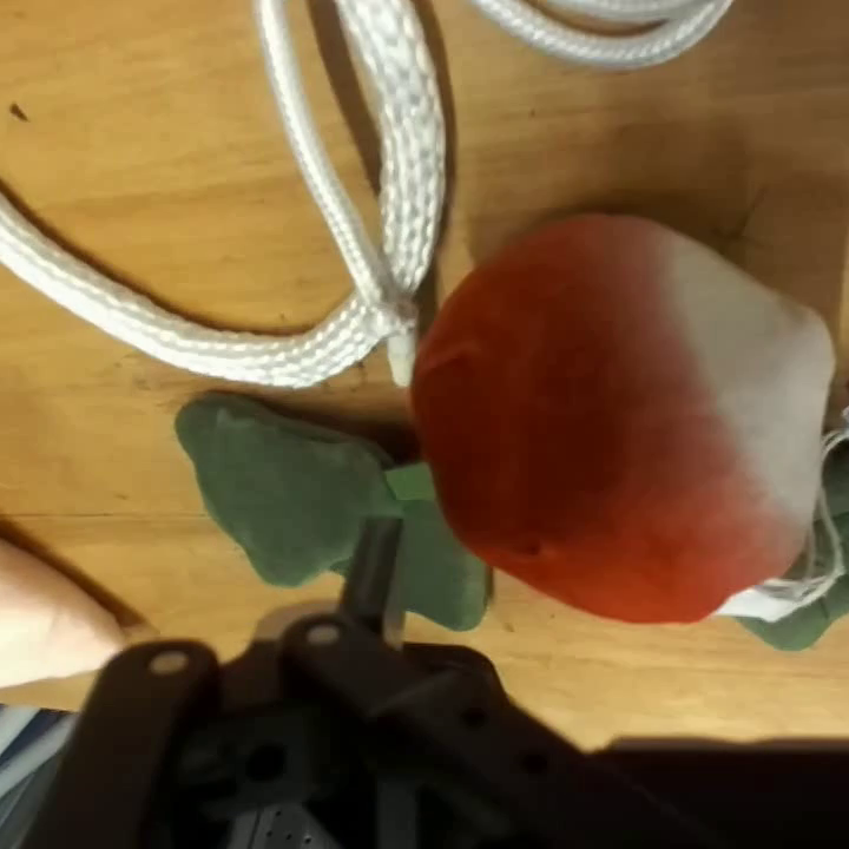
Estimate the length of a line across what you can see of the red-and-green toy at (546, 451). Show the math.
Real span ≈ 6.9 cm
Edges: (538, 589), (560, 220)
Apparent span = sqrt((560 - 538)^2 + (589 - 220)^2) = 370 px
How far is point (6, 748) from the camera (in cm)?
100.2
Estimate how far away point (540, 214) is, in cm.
19.4
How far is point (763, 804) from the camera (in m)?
0.09
